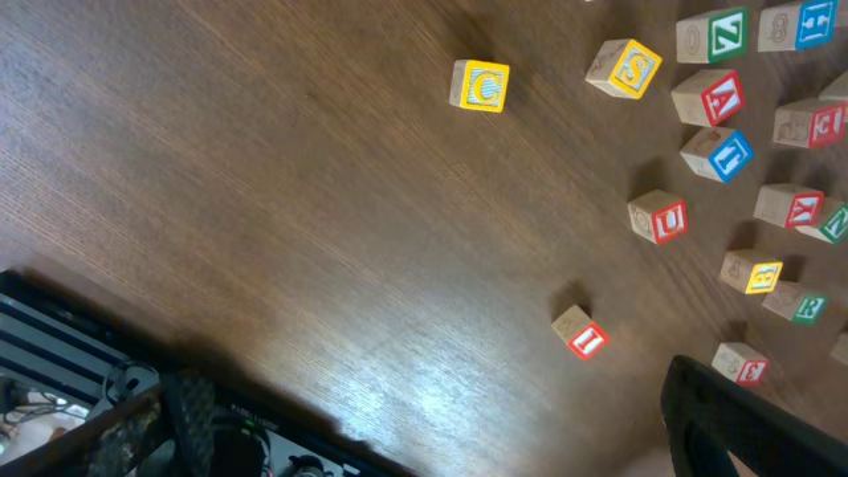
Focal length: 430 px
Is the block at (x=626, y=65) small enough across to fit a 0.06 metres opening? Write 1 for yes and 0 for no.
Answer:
1
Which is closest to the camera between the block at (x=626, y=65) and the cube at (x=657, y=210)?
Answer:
the block
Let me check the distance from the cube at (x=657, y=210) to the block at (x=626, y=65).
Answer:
4.6 inches
